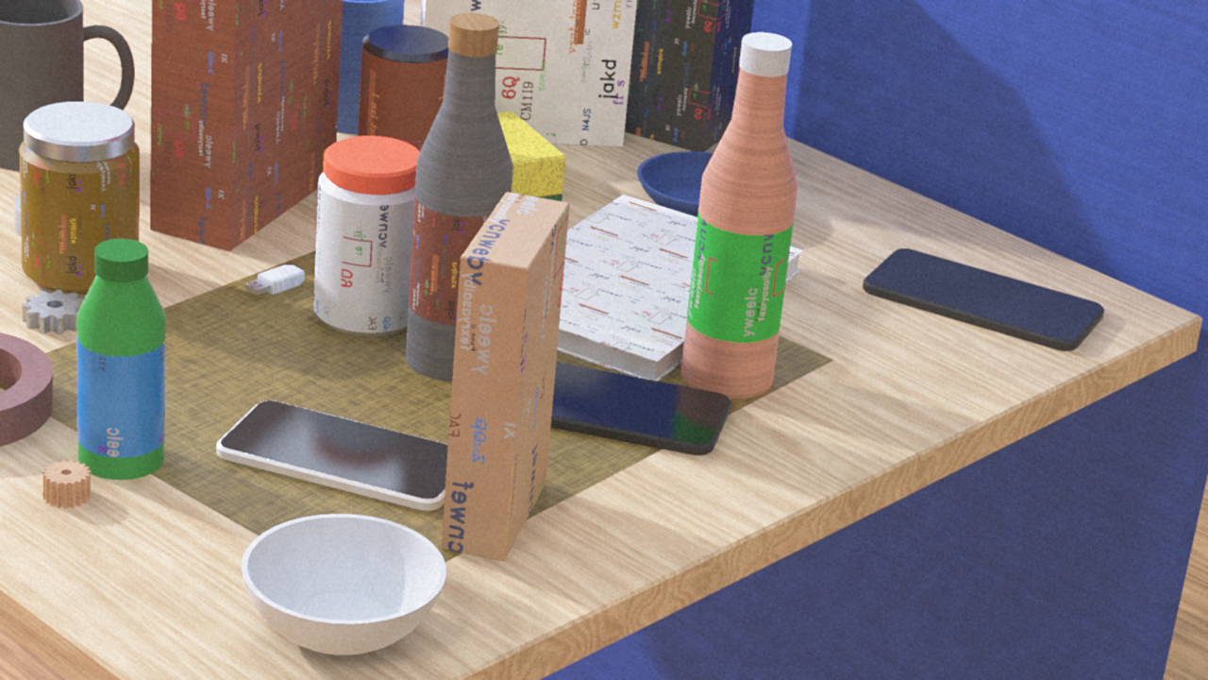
From the camera's point of view, which is nearer: the surface at (784,661) or the bottle at (121,366)?
The bottle at (121,366)

The plug at (276,280) is how far from the camera?
1.75 m

Less than 3 m between the lens and the phone at (637,410)?
Yes

Does the gear at (66,484) or the surface at (177,179) sit farther from the camera?
The surface at (177,179)

Quick one: depth of the surface at (142,39)?
2.15 m

what depth is the surface at (578,418) at
1.62 m

Give an estimate of the distance between the gear at (66,484) and the surface at (142,39).
0.74 m

How far is the plug at (276,280) from the bottle at (121,366)?
0.27 m

